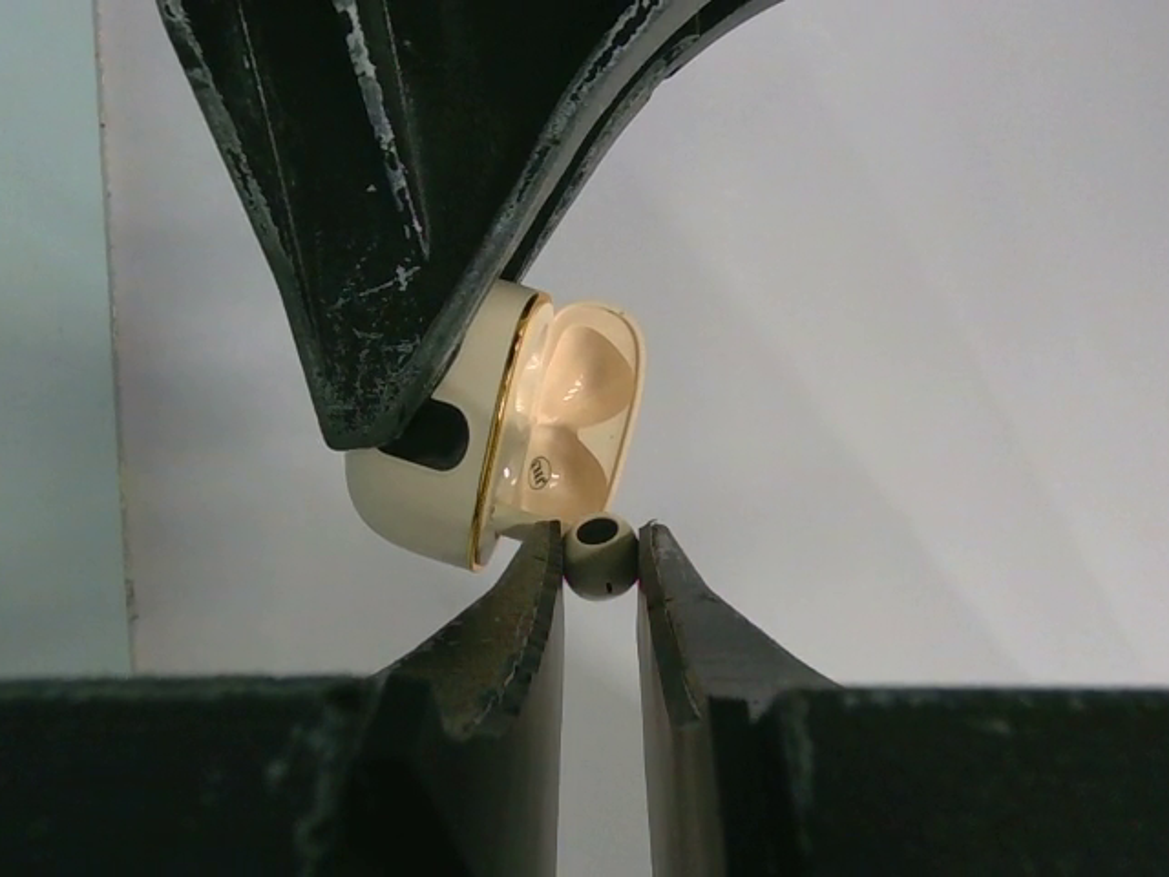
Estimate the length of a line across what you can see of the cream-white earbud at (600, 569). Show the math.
Physical span ≈ 1.6 cm
Opposite edges: (600, 514), (600, 600)
Apparent span = 600 − 514 = 86 px
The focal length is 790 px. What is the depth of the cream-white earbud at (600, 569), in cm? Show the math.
Depth = focal length × physical span ÷ apparent span = 790 × 1.6 ÷ 86 = 14.7 cm
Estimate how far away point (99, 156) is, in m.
0.59
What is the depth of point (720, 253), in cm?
61.6
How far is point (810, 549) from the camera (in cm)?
60.4
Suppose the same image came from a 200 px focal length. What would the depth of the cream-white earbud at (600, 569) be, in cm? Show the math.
Depth = focal length × physical span ÷ apparent span = 200 × 1.6 ÷ 86 = 3.7 cm
